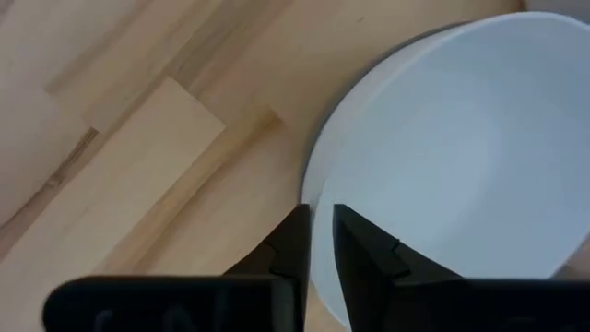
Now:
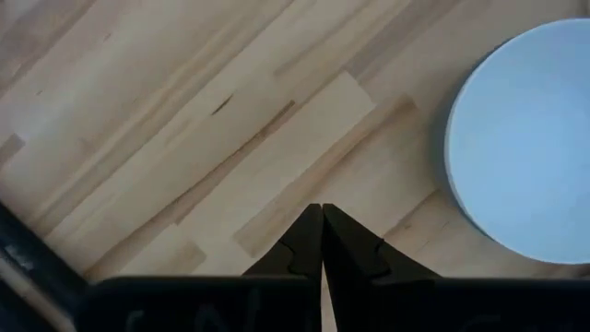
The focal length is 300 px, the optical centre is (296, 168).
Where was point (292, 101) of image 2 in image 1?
[93, 130]
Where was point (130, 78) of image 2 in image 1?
out of view
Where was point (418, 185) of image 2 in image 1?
hidden
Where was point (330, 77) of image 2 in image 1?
[146, 89]
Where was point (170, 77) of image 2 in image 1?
out of view
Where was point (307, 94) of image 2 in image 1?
[114, 117]
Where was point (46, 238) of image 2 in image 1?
out of view
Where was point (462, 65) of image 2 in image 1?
[347, 59]
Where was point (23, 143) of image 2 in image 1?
out of view
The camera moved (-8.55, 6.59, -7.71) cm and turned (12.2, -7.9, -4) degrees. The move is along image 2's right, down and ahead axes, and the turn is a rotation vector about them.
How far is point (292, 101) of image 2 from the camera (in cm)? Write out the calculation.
Same point in image 1: (93, 130)
Lens distortion: small
Without the rotation = (93, 130) rotated by (-12.2, 7.9, 4) degrees = (151, 183)
Disparity in x = 151 - 292 = -141 px
Pixels from centre = 151 - 296 = -145 px
Depth = (focal length · move right - pixels from centre · move ahead) / disparity = (300 · (-8.55) - (-145) · (-7.71)) / (-141) = (-2565 - 1117.95) / (-141) = -3682.95 / (-141) = 26.1 cm
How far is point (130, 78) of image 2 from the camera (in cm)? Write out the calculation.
Same point in image 1: out of view, so can't triangulate
Depth by eye ≈ 25.4 cm
